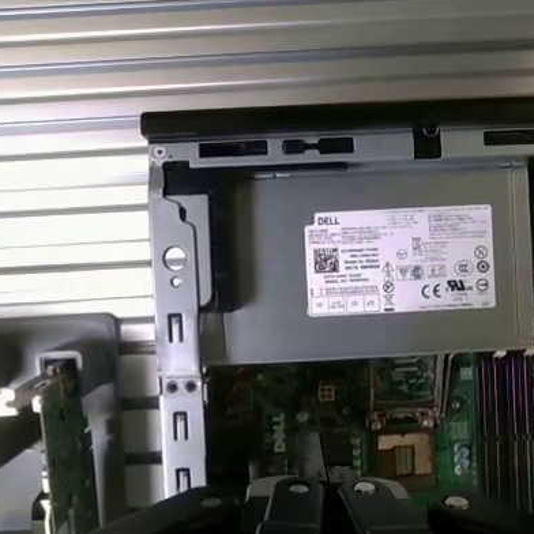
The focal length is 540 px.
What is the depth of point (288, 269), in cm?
22.1
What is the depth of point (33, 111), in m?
0.38
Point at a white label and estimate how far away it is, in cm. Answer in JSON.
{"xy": [402, 259], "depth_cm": 22.2}
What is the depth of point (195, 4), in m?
0.37
